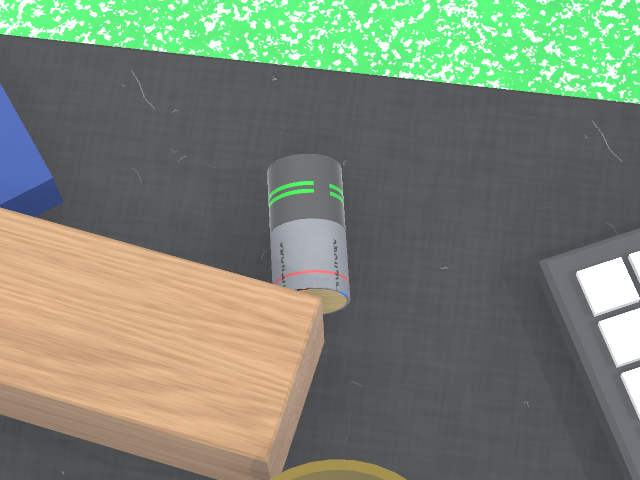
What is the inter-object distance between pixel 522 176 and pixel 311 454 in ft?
0.415

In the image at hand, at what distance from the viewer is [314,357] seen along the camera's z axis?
51.2cm

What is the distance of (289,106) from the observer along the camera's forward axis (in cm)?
56.6

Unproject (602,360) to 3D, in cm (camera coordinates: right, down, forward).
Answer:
(9.3, 4.0, 50.9)

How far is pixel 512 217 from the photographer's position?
0.546m

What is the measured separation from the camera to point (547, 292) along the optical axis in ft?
1.730

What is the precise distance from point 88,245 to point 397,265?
0.110 m

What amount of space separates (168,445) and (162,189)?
10.6 centimetres

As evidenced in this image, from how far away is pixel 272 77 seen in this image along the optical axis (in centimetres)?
57.1

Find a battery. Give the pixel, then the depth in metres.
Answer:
(309, 228), 0.517 metres

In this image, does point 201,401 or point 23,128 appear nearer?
point 201,401

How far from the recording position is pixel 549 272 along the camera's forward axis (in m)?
0.523

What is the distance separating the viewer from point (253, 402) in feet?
1.560

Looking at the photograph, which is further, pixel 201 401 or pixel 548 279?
pixel 548 279

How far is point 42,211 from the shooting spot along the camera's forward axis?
550mm

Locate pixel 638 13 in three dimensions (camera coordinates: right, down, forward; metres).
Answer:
(0.277, -0.197, 1.345)

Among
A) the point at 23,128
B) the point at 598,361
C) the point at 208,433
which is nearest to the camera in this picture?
the point at 208,433

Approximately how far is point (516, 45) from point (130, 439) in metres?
0.901
